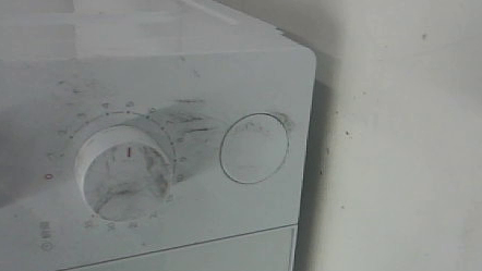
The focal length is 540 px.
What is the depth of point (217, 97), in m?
0.236
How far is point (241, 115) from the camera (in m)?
0.245
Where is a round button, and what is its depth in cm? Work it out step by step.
Pixel: (254, 146)
Opposite edges: (254, 114), (254, 183)
Size in the image = 183 - 114 = 69 px
Physical size ≈ 3.4 cm
Distance from the camera = focal length * physical size / size in the image = 540 * 3.4 / 69 = 26.6 cm
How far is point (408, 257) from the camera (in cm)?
23.7
